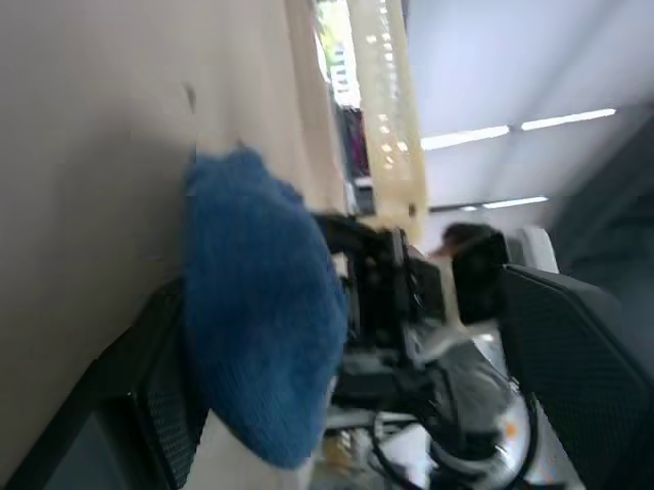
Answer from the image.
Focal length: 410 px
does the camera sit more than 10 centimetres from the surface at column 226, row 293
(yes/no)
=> No.
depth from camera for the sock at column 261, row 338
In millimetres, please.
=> 75 millimetres.
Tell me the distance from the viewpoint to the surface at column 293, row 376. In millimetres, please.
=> 80 millimetres.
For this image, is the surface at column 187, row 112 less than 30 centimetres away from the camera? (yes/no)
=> Yes.
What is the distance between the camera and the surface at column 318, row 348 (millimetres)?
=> 83 millimetres.
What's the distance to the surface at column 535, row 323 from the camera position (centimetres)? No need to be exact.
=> 8 centimetres.
